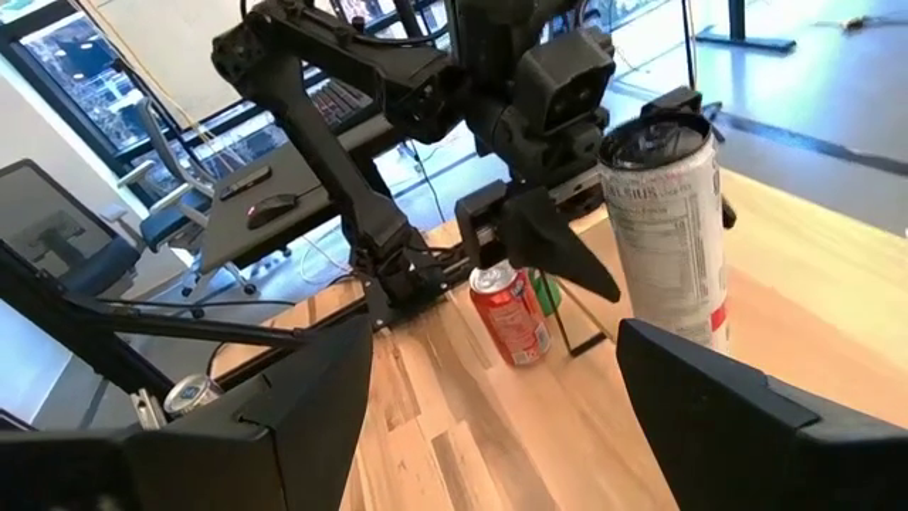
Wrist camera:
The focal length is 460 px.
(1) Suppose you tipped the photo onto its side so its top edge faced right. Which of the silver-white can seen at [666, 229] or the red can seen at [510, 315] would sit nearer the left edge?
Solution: The red can.
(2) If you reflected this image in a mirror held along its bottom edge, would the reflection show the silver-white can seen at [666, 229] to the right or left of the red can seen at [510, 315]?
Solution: Right.
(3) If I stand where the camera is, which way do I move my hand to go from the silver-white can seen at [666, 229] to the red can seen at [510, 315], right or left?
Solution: Left.
